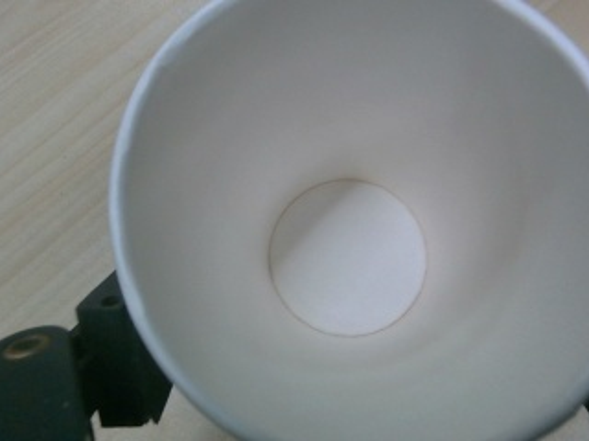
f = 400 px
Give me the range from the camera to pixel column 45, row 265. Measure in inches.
6.1 in from the camera.
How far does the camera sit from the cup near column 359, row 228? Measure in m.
Estimated at 0.137 m.
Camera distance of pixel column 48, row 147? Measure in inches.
Maybe 6.5 in.
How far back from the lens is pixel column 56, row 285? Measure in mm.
It's 153 mm away.
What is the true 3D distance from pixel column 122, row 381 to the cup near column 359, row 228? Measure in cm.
It comes to 8.8 cm.
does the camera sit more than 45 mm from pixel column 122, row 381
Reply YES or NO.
YES
